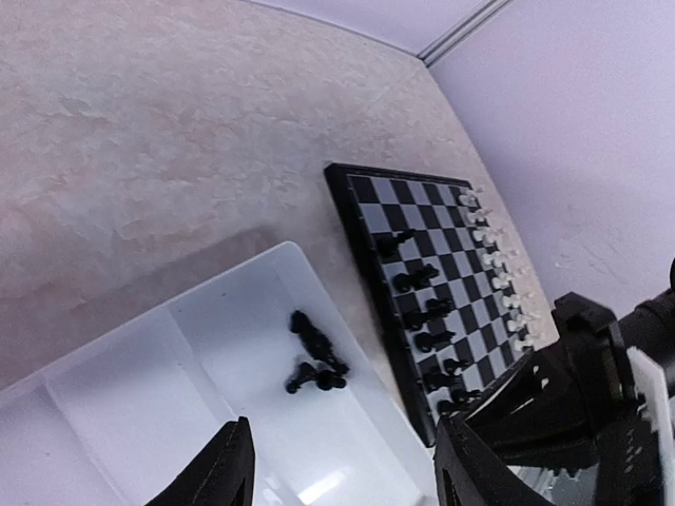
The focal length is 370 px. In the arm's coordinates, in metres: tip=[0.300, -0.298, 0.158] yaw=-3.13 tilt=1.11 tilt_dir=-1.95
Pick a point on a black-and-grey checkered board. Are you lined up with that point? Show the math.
Black-and-grey checkered board: pixel (397, 202)
Spot straight below the gripper: (194, 437)
Offset right in the image ≈ 0.177 m
Offset up in the image ≈ 0.242 m
Image right, in the arm's axes = (cos(yaw), sin(yaw)) = (cos(-3.13), sin(-3.13)) = (-1.000, -0.012)
Image up, in the arm's axes = (-sin(yaw), cos(yaw)) = (0.012, -1.000)
Move = offset right · image right + offset up · image up = 0.177 · (-1.000, -0.012) + 0.242 · (0.012, -1.000) = (-0.174, -0.244) m
Target = tip + move = (0.300, -0.298) + (-0.174, -0.244) = (0.126, -0.542) m
Distance to move = √((-0.174)² + (-0.244)²) = 0.300 m
Lined up (within 0.02 m)? 0.300 ≥ 0.02, so no
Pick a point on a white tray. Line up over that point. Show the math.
White tray: pixel (103, 426)
Spot straight below the gripper: (194, 437)
Offset right in the image ≈ -0.056 m
Offset up in the image ≈ -0.002 m
Image right, in the arm's axes = (cos(yaw), sin(yaw)) = (cos(-3.13), sin(-3.13)) = (-1.000, -0.012)
Image up, in the arm's axes = (-sin(yaw), cos(yaw)) = (0.012, -1.000)
Move = offset right · image right + offset up · image up = -0.056 · (-1.000, -0.012) + (-0.002) · (0.012, -1.000) = (0.056, 0.003) m
Target = tip + move = (0.300, -0.298) + (0.056, 0.003) = (0.356, -0.295) m
Distance to move = √(0.056² + 0.003²) = 0.056 m
Lined up before moving (within 0.02 m)? 0.056 ≥ 0.02, so no
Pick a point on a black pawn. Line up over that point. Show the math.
Black pawn: pixel (387, 245)
Spot straight below the gripper: (194, 437)
Offset right in the image ≈ 0.151 m
Offset up in the image ≈ 0.177 m
Image right, in the arm's axes = (cos(yaw), sin(yaw)) = (cos(-3.13), sin(-3.13)) = (-1.000, -0.012)
Image up, in the arm's axes = (-sin(yaw), cos(yaw)) = (0.012, -1.000)
Move = offset right · image right + offset up · image up = 0.151 · (-1.000, -0.012) + 0.177 · (0.012, -1.000) = (-0.149, -0.179) m
Target = tip + move = (0.300, -0.298) + (-0.149, -0.179) = (0.151, -0.477) m
Distance to move = √((-0.149)² + (-0.179)²) = 0.233 m
Lined up before moving (within 0.02 m)? 0.233 ≥ 0.02, so no
